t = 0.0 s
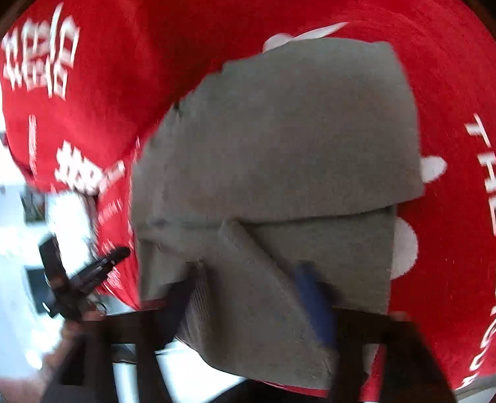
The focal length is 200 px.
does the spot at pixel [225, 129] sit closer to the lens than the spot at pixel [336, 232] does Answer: No.
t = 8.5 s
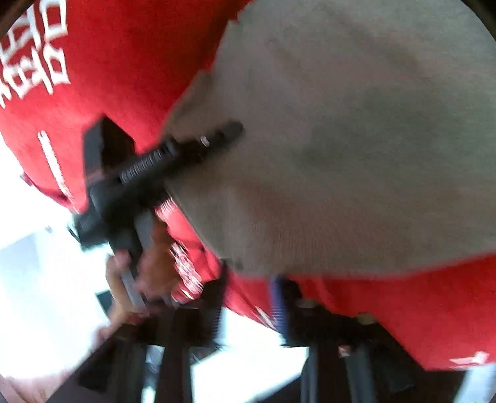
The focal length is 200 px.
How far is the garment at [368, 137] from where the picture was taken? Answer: Around 10.8 cm.
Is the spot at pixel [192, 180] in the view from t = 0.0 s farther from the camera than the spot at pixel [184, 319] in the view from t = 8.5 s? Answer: Yes.
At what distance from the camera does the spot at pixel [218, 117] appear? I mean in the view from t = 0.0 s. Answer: Around 25.1 cm.
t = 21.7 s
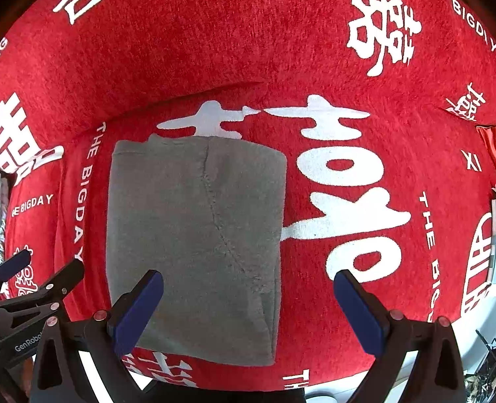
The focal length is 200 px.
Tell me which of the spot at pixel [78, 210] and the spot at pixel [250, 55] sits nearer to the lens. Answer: The spot at pixel [250, 55].
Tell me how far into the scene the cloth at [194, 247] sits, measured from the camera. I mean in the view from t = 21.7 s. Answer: Around 19.7 cm.
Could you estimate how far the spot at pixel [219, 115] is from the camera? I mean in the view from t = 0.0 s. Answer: Around 25.0 cm.
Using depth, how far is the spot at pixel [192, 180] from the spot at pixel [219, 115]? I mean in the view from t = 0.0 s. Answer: Around 9.3 cm.
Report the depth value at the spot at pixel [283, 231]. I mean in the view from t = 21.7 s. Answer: Around 23.7 cm.
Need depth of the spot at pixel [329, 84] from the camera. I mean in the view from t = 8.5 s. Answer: Around 11.8 cm.
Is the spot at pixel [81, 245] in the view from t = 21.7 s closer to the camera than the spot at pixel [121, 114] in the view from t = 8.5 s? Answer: Yes.
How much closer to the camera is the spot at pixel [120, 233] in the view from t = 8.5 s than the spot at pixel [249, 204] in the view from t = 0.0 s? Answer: 4.4 cm.
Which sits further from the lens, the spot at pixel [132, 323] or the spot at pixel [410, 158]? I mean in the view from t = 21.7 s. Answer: The spot at pixel [410, 158].
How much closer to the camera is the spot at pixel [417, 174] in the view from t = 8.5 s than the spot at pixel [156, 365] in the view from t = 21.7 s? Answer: 12.5 cm.
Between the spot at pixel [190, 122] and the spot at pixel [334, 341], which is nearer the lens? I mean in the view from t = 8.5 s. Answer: The spot at pixel [334, 341].
